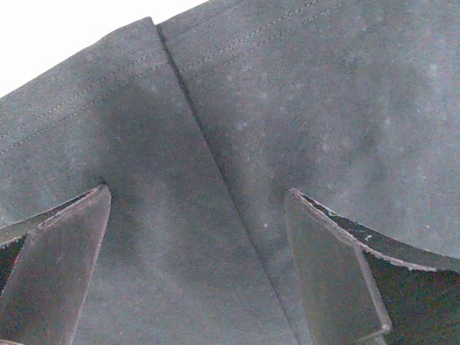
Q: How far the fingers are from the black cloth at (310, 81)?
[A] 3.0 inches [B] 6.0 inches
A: A
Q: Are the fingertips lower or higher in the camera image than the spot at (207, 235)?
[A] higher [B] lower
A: A
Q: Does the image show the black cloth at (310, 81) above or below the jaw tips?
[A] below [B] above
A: B
